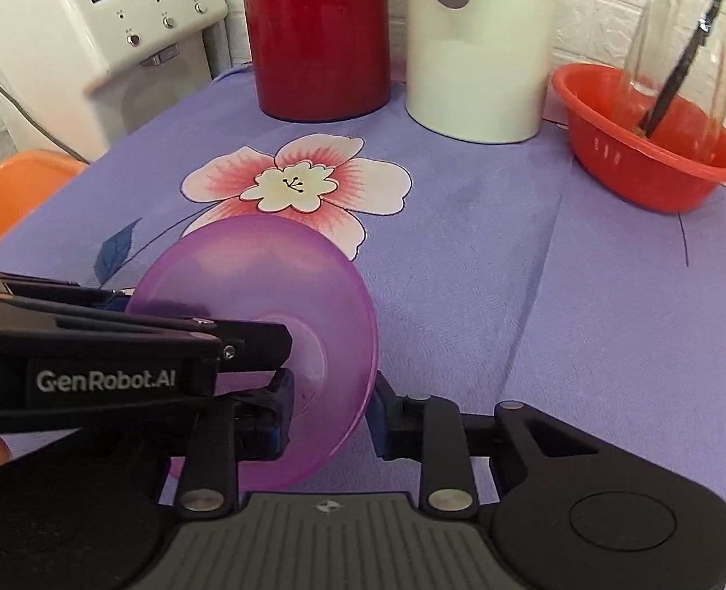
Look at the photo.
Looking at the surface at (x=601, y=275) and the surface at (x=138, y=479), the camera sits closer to the surface at (x=138, y=479).
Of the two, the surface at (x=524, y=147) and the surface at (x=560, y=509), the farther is the surface at (x=524, y=147).
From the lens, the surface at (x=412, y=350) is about 8.0 inches away.
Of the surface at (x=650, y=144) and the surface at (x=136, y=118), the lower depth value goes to the surface at (x=650, y=144).
